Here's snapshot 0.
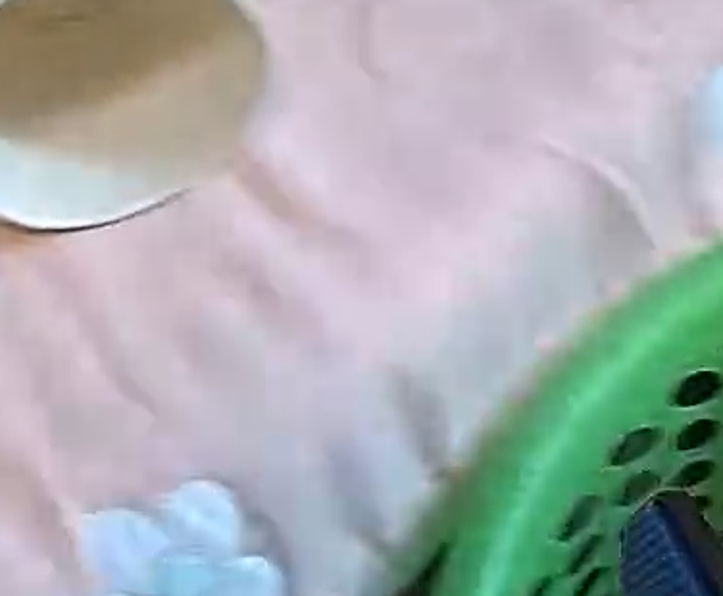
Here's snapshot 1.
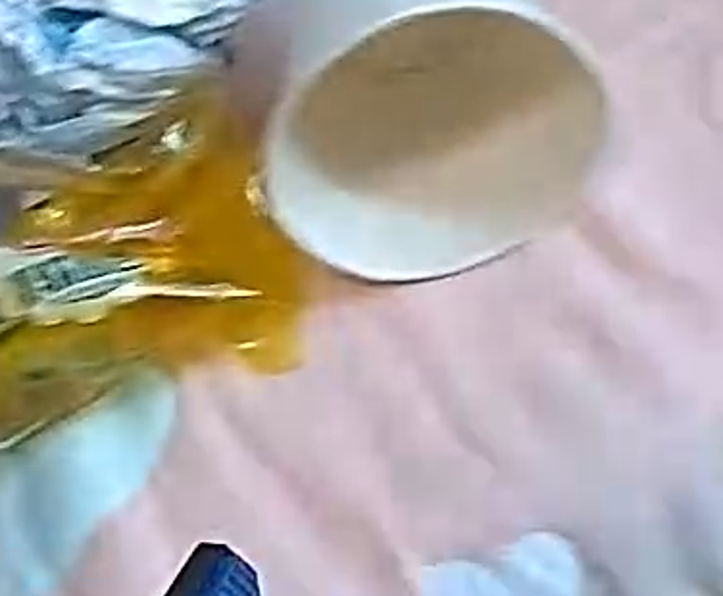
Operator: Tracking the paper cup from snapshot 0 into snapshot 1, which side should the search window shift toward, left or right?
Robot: Right.
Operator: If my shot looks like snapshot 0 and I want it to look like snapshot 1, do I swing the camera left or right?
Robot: Left.
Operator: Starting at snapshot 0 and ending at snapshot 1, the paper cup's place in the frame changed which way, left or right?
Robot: Right.
